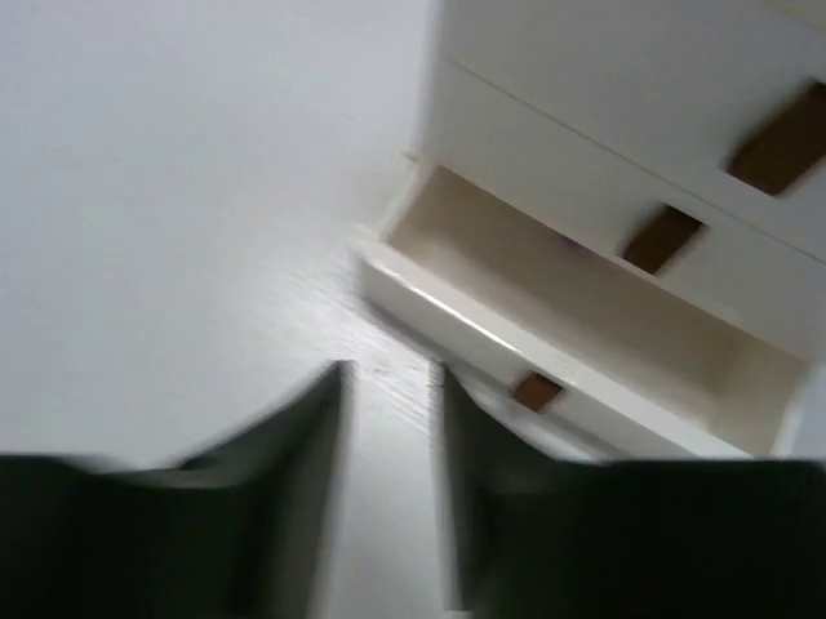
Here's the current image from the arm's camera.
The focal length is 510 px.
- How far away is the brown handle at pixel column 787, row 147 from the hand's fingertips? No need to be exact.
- 5 in
